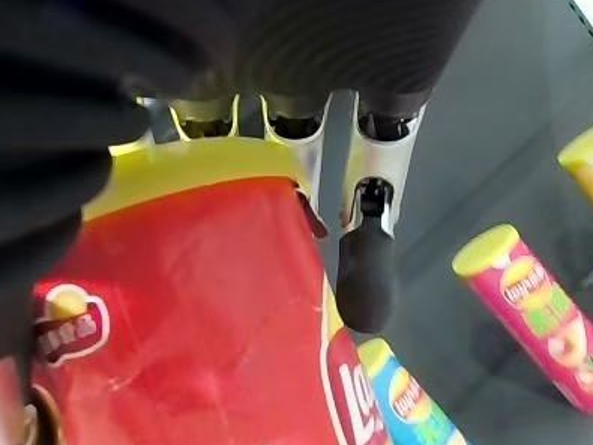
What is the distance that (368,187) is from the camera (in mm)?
129

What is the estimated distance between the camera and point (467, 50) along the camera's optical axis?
0.61m

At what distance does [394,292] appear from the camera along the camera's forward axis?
13.0cm

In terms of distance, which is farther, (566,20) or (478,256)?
(566,20)

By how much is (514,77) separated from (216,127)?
0.61m

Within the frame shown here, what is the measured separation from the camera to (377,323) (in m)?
0.13

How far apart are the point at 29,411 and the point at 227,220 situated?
0.05 metres

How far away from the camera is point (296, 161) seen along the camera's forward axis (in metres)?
0.10

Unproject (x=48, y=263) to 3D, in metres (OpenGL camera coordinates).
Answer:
(-0.034, -0.006, -0.063)

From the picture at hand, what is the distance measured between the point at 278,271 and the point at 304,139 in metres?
0.05

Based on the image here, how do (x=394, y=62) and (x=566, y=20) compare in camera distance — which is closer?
(x=394, y=62)

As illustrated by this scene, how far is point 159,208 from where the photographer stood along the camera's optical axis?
8.5 centimetres

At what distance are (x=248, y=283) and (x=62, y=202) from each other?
0.125 ft

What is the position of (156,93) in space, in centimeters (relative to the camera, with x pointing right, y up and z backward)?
(-1.9, 1.7, -6.5)

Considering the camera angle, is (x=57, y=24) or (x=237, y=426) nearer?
(x=57, y=24)

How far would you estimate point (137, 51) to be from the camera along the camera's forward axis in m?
0.06

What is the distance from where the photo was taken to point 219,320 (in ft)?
0.28

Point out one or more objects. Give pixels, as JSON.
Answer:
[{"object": "red chip can", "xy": [224, 396]}]
